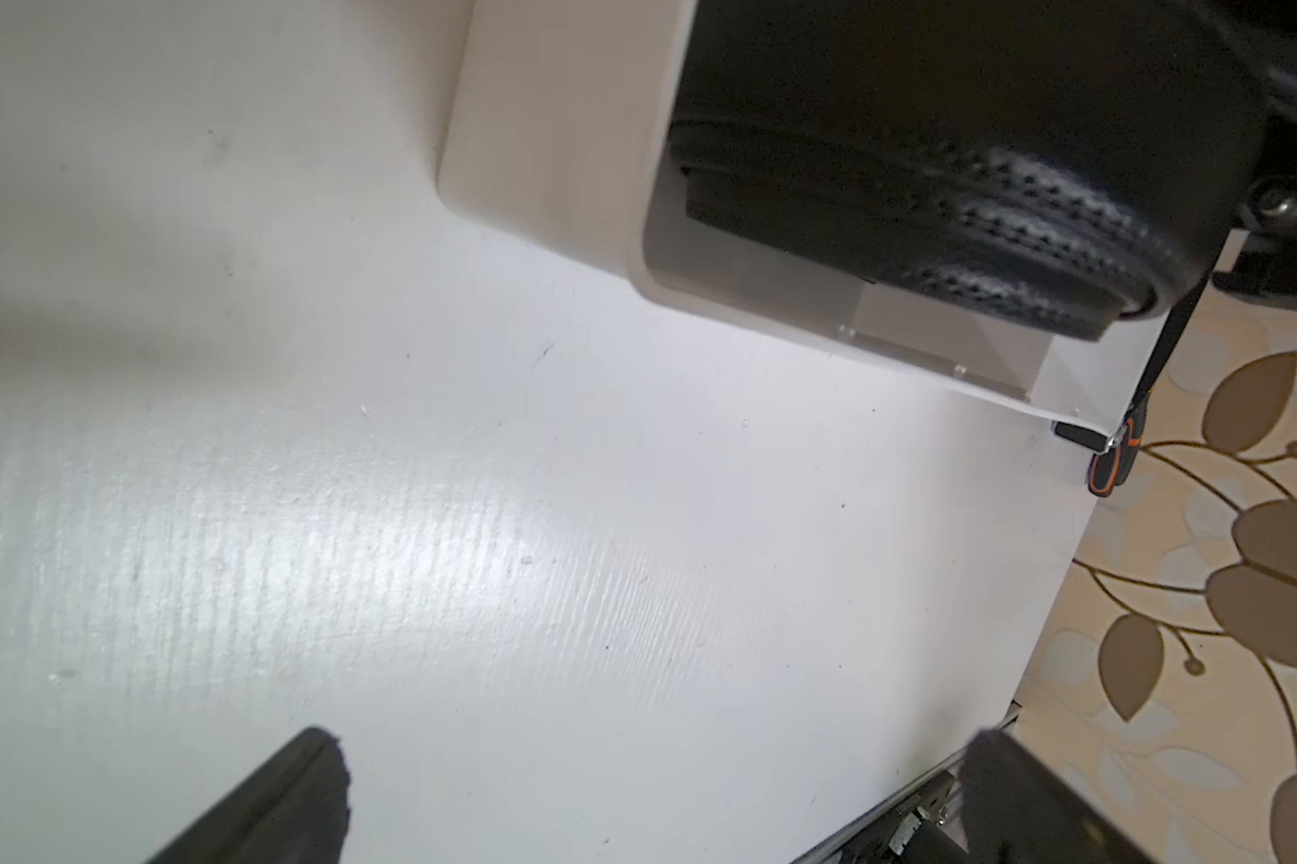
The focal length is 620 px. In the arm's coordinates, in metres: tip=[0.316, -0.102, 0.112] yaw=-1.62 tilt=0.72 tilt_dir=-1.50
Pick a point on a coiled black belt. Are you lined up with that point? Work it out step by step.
Coiled black belt: pixel (952, 98)
Going straight down, the gripper lands at: (410, 499)
Offset right in the image ≈ 0.055 m
Offset up in the image ≈ 0.087 m
Image right, in the arm's axes = (cos(yaw), sin(yaw)) = (cos(-1.62), sin(-1.62)) = (-0.049, -0.999)
Image up, in the arm's axes = (-sin(yaw), cos(yaw)) = (0.999, -0.049)
Move = offset right × image right + offset up × image up = 0.055 × (-0.049, -0.999) + 0.087 × (0.999, -0.049) = (0.084, -0.059) m
Goal = tip + move = (0.316, -0.102) + (0.084, -0.059) = (0.400, -0.161) m
Length of the move = √(0.084² + (-0.059)²) = 0.103 m
Lined up (within 0.02 m)? 0.103 ≥ 0.02, so no
